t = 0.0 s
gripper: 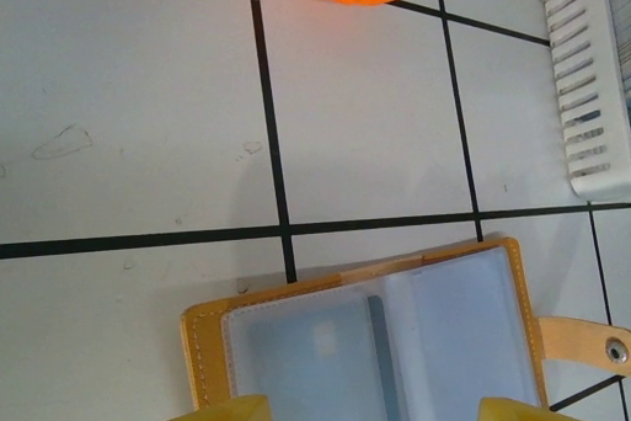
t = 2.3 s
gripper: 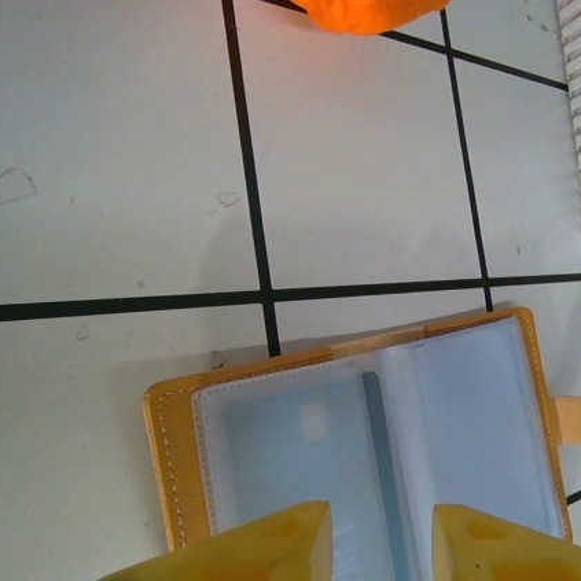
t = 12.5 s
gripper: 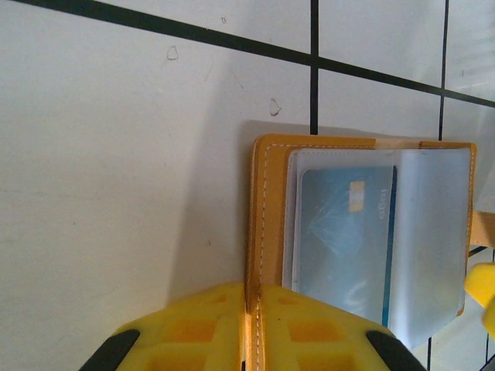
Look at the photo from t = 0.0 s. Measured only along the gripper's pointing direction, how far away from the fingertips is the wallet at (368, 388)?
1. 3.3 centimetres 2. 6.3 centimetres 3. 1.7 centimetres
2
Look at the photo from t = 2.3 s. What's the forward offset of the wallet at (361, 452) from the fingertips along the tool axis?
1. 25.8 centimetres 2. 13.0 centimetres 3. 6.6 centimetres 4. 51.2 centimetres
3
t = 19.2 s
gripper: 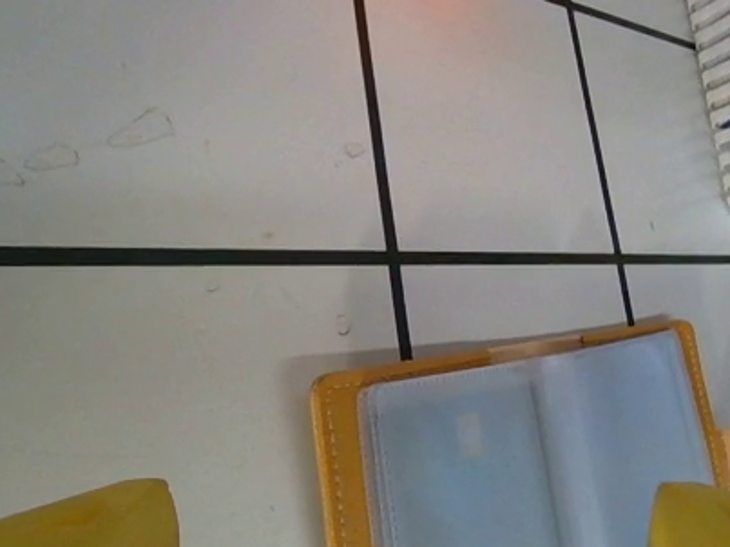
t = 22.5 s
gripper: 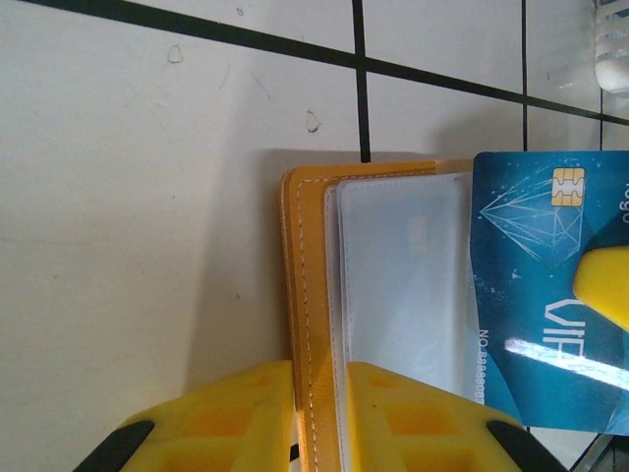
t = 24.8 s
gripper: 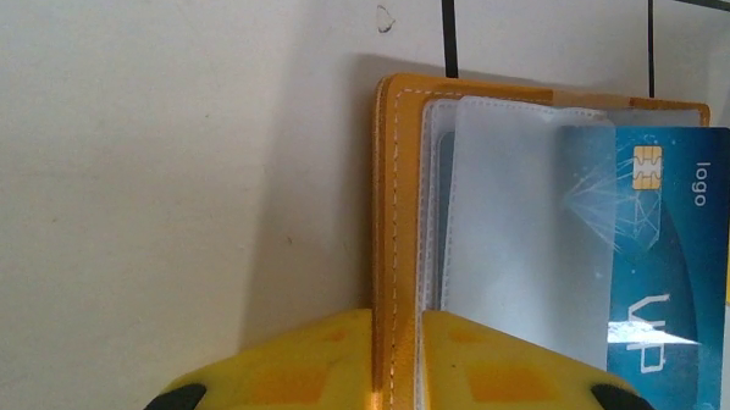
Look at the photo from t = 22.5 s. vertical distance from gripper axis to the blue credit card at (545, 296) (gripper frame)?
Up: 0.5 centimetres.
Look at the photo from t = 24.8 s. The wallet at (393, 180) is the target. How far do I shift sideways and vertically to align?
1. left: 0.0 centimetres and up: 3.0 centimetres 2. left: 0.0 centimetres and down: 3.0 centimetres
1
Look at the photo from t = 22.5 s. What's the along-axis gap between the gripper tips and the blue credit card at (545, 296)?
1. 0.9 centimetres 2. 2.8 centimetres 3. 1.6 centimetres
2
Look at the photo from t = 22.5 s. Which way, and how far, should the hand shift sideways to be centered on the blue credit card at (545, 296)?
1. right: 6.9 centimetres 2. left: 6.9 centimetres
1
